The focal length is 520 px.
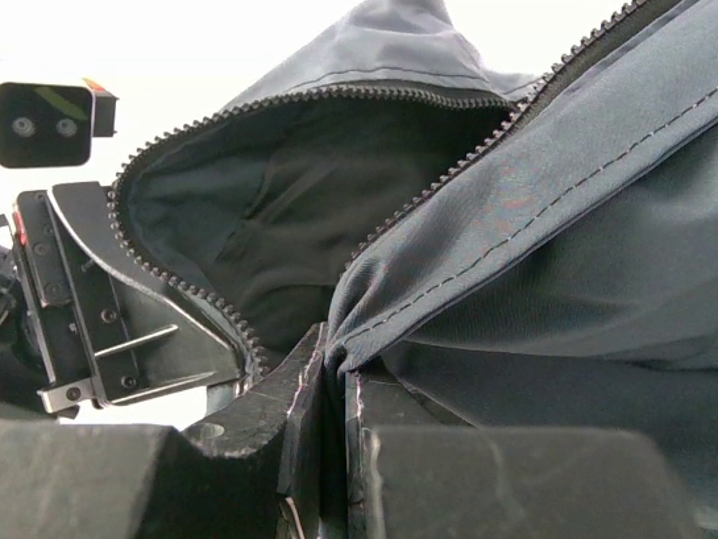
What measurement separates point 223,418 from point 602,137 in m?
0.095

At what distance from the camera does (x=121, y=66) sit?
2.150 ft

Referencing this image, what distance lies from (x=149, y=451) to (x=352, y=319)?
0.079 metres

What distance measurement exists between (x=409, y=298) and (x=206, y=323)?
0.094 metres

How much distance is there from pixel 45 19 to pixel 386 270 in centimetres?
69.4

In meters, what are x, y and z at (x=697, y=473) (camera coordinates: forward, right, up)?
(0.168, 0.111, -0.067)

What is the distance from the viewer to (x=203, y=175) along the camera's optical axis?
0.617 ft

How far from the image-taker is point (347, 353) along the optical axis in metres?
0.108

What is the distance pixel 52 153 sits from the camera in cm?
24.2

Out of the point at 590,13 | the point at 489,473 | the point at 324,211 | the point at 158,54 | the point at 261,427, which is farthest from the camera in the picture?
the point at 158,54

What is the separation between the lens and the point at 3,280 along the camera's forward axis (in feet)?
0.807

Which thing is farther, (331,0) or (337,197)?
(331,0)

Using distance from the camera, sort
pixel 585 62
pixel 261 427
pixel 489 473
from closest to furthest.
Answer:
pixel 489 473 < pixel 261 427 < pixel 585 62

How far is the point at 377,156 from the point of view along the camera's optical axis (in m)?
0.223

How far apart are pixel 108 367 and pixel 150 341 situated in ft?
0.078

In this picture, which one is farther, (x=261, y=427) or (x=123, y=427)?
(x=261, y=427)

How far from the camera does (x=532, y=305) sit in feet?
0.500

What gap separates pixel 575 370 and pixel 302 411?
0.117 metres

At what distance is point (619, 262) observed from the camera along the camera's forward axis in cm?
15.0

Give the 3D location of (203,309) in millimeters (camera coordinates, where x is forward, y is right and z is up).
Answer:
(178, -54, -14)

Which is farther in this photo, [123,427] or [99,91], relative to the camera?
[99,91]

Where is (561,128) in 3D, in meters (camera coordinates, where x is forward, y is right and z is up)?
(0.116, 0.046, 0.032)

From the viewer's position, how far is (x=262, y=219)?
8.31 inches
